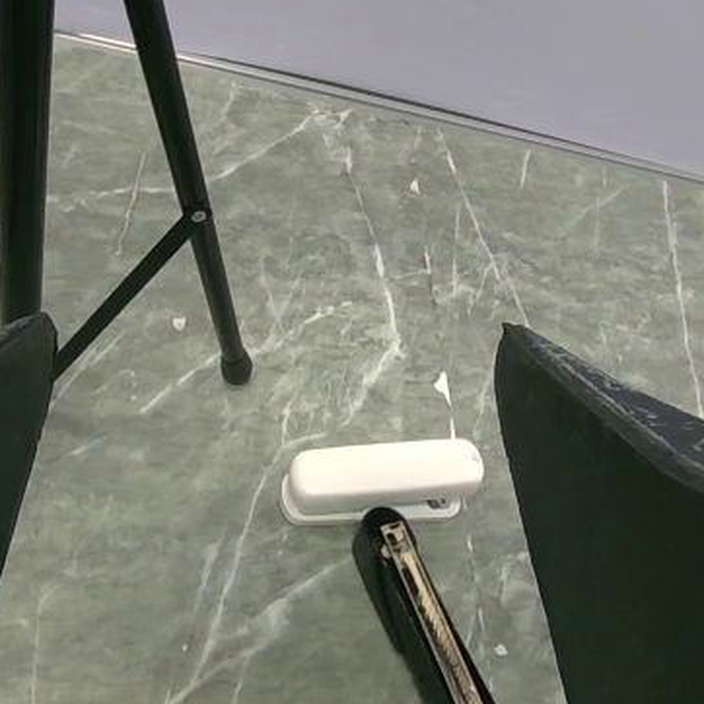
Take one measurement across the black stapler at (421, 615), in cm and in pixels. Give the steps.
Physical size ≈ 3.0 cm
Edges: (388, 631), (442, 605)
Size in pixels = √((442 - 388)² + (631 - 605)²) = 60 px
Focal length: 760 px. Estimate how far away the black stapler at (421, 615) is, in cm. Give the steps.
Distance from the camera = focal length · physical size / size in pixels = 760 · 3.0 / 60 = 38.0 cm
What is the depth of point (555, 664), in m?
0.40
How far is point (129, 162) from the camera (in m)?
0.57
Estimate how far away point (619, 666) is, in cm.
9.1
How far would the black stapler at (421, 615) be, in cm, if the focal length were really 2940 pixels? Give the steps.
Distance from the camera = focal length · physical size / size in pixels = 2940 · 3.0 / 60 = 147.0 cm
